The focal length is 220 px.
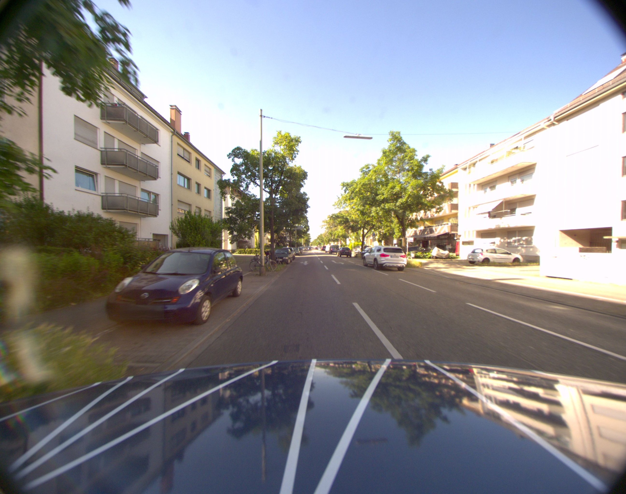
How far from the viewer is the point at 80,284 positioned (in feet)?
18.9

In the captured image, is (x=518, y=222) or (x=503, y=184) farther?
(x=503, y=184)

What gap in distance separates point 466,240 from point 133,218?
34.3 metres

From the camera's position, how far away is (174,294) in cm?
407

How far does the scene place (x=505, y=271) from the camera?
16.0 m

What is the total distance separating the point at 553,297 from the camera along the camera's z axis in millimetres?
7867

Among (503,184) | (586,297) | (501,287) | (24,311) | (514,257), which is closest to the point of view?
(24,311)

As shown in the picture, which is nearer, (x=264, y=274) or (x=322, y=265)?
(x=264, y=274)

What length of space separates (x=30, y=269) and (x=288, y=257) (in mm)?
15212

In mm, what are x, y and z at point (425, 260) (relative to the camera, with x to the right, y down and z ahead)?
(14099, 1353, 27828)

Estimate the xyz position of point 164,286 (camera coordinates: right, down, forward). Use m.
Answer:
(-2.93, 0.72, 4.30)

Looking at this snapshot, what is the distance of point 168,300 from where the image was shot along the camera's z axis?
393 cm

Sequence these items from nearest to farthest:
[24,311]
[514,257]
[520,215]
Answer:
[24,311], [514,257], [520,215]

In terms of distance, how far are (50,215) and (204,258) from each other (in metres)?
8.74

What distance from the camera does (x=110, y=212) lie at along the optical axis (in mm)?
13612

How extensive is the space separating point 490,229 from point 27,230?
1248 inches

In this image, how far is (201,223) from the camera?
11777 mm

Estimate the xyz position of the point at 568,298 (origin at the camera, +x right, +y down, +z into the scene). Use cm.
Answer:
(874, 170, 757)

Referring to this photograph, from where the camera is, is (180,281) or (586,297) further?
(586,297)

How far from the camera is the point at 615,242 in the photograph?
1405 centimetres

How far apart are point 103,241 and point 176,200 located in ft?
41.9

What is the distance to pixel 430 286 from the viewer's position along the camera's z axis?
978 centimetres

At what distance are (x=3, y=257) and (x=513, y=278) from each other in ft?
74.0
